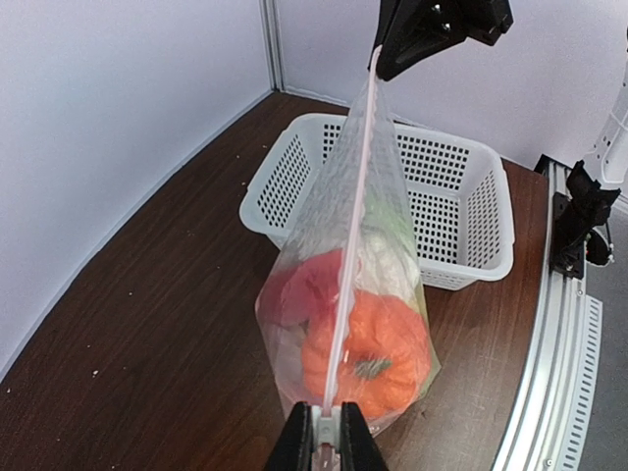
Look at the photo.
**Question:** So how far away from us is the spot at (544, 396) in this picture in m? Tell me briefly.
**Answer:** 0.341 m, roughly.

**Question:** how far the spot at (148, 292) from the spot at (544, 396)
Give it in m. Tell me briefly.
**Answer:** Around 0.592 m.

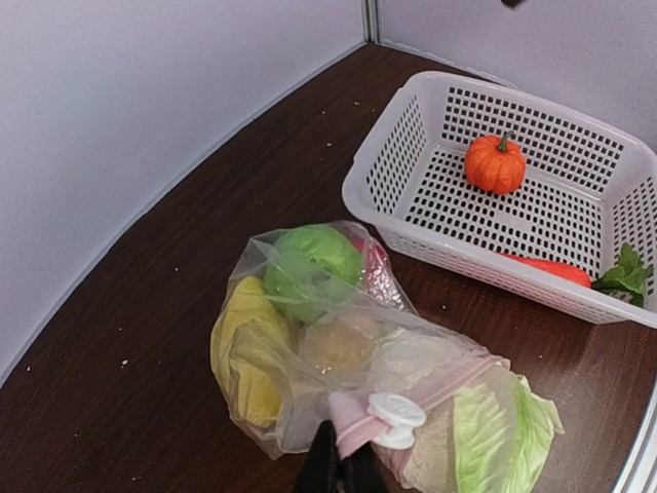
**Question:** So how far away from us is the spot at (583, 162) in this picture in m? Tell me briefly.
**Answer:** 0.373 m, roughly.

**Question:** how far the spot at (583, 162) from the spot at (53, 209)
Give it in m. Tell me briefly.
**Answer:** Around 0.738 m.

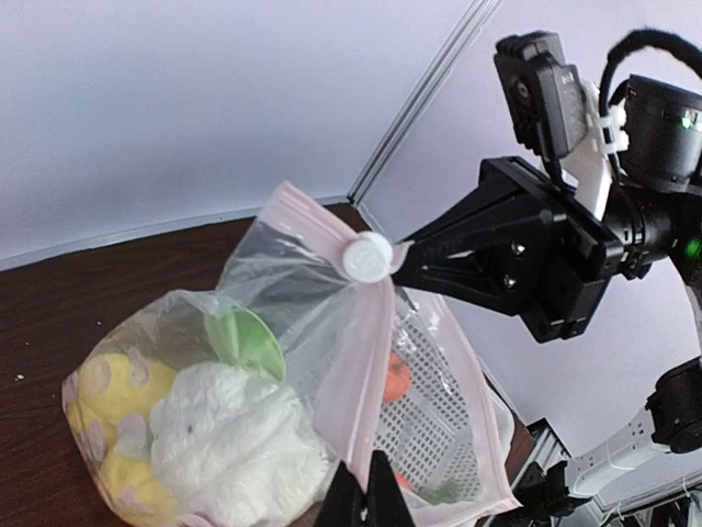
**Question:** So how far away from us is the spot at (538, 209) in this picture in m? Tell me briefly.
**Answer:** 0.156 m, roughly.

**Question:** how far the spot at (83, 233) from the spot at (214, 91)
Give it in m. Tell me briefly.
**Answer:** Around 0.310 m.

